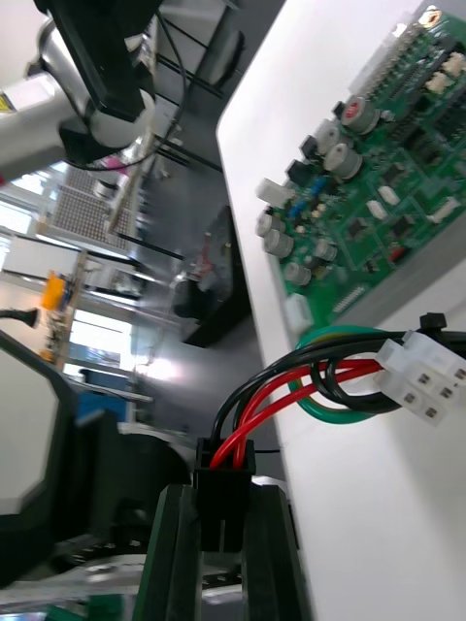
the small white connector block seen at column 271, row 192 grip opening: 0.6 inches
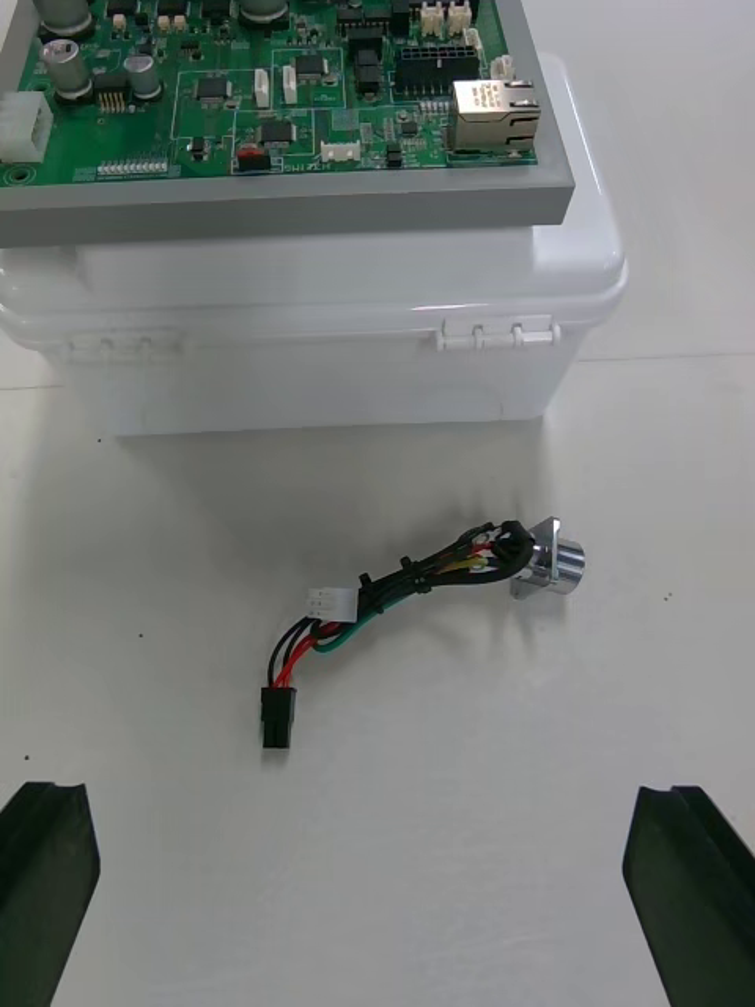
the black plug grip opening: 0.5 inches
